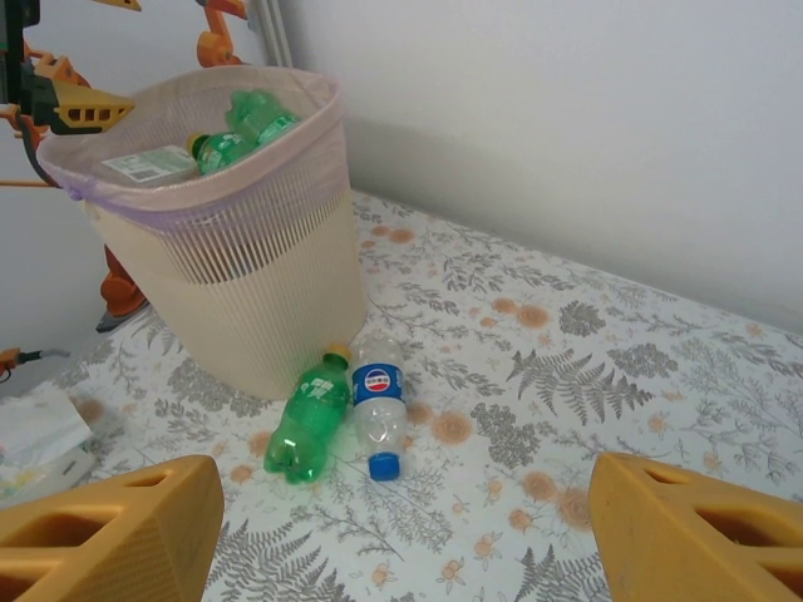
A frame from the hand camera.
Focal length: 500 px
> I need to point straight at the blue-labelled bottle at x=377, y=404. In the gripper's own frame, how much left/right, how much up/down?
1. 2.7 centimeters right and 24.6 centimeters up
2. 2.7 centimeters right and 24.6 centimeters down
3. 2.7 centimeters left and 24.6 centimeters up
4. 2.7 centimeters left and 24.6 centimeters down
4
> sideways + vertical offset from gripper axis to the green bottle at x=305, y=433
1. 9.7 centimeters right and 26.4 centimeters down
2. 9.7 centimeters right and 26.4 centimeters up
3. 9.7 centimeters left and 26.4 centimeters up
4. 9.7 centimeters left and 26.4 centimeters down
4
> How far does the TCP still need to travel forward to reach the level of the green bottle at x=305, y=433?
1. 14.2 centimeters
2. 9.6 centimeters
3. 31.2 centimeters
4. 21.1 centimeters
3
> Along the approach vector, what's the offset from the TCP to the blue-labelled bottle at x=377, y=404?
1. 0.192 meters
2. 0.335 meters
2
